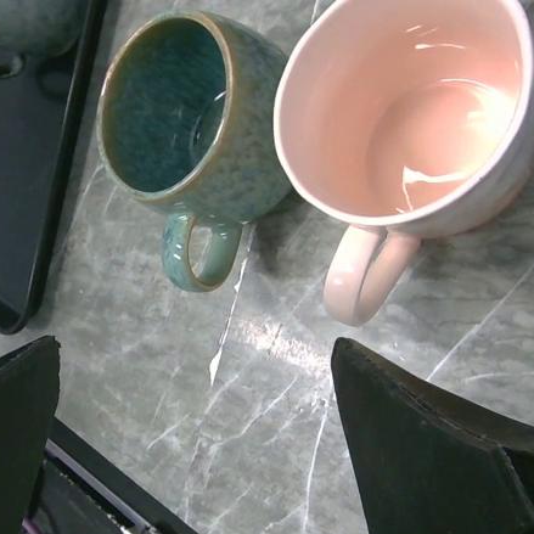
nearest to gripper (the mug at (406, 114) | the black tray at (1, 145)) - The mug
